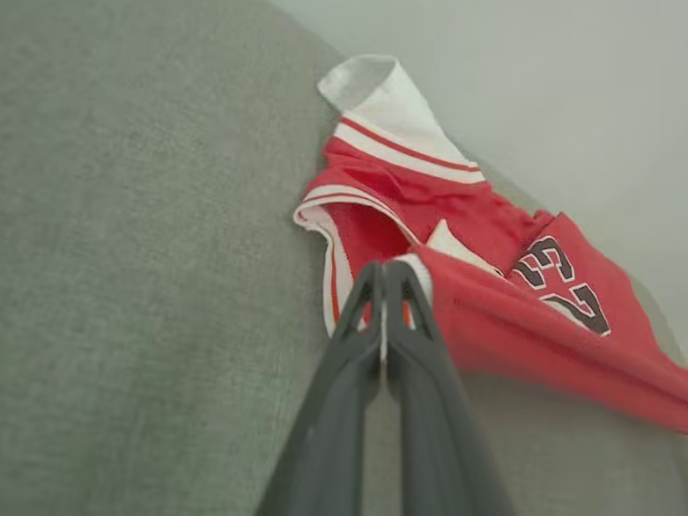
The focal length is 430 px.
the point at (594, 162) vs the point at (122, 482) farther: the point at (594, 162)
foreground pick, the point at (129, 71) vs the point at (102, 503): the point at (102, 503)
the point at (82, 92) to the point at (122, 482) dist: 0.160 m
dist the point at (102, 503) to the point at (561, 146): 0.641 m
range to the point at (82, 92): 0.193 m
